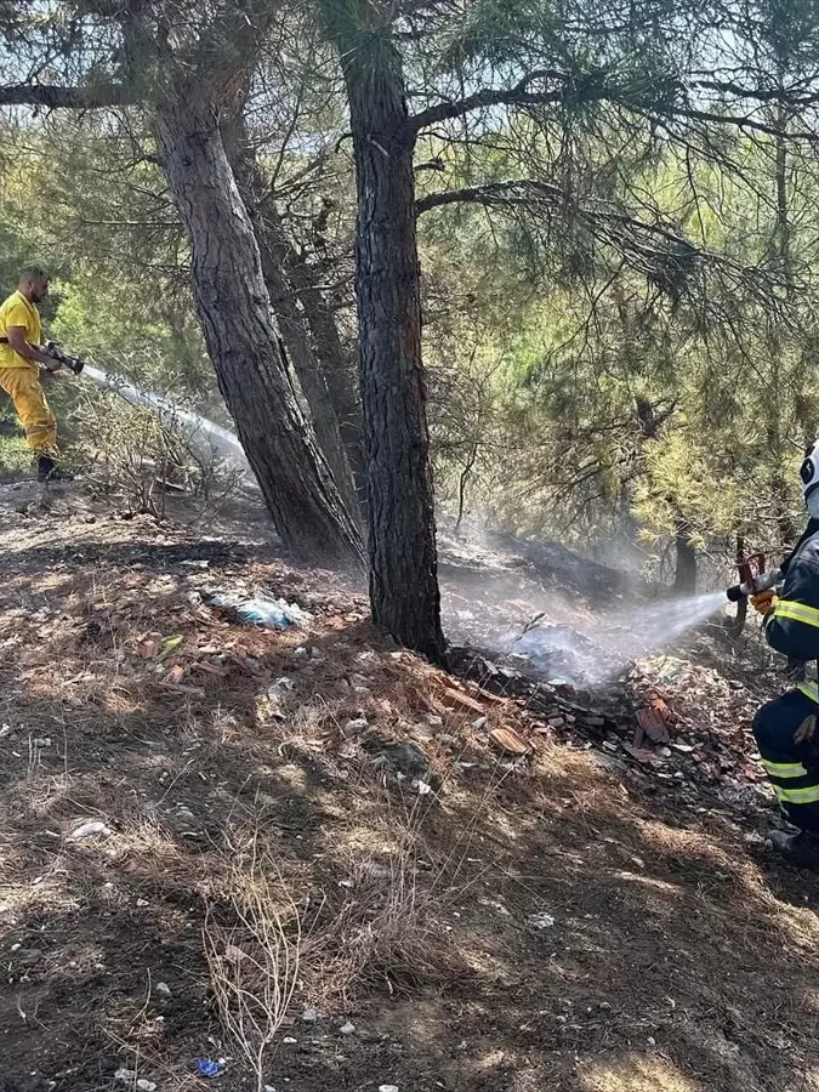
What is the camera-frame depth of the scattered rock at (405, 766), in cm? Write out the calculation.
Edges: (363, 740), (440, 778)
Real span parallel to the image plane ~ 36.4 cm
Apparent span = sqrt((440 - 363)**2 + (778 - 740)**2) = 86 px
Focal length ~ 890 px
Distance = focal length * real span / apparent span = 890 * 36.4 / 86 = 376.7 cm
